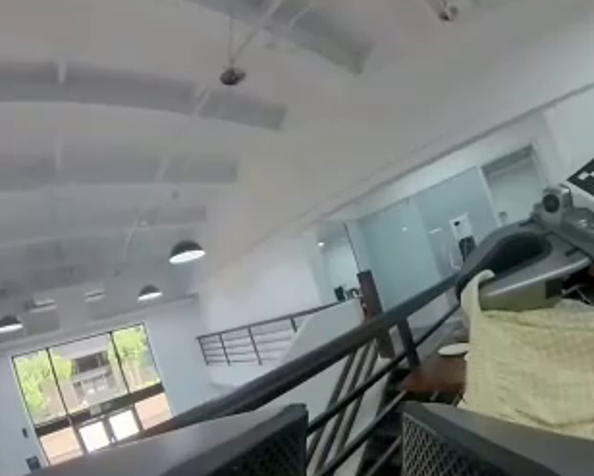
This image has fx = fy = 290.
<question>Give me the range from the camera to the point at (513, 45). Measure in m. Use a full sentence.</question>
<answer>From the lens, the point at (513, 45) is about 2.001 metres away.</answer>
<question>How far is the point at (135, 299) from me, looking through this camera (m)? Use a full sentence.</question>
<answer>The point at (135, 299) has a depth from the camera of 6.757 metres.</answer>
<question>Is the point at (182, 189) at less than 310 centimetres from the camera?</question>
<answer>No</answer>
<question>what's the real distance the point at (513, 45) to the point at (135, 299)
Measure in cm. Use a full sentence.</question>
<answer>Measured point to point, the point at (513, 45) and the point at (135, 299) are 824.0 centimetres apart.</answer>
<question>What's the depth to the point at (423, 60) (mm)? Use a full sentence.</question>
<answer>In this image, the depth of the point at (423, 60) is roughly 2693 millimetres.</answer>
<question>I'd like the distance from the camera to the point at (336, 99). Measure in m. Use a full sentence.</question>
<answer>In this image, the depth of the point at (336, 99) is roughly 3.616 metres.</answer>
